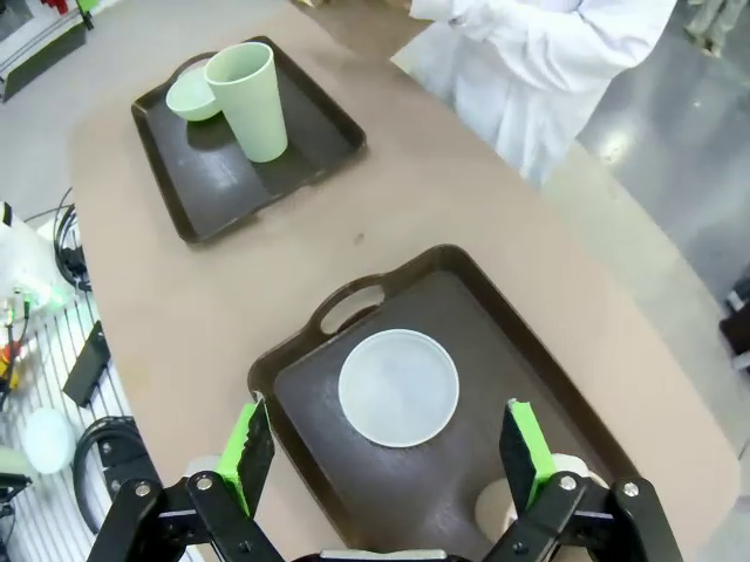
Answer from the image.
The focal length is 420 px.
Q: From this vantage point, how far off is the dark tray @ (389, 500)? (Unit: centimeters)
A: 40.0 cm
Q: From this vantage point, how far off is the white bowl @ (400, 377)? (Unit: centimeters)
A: 41.1 cm
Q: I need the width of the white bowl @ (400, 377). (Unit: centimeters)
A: 11.3 cm
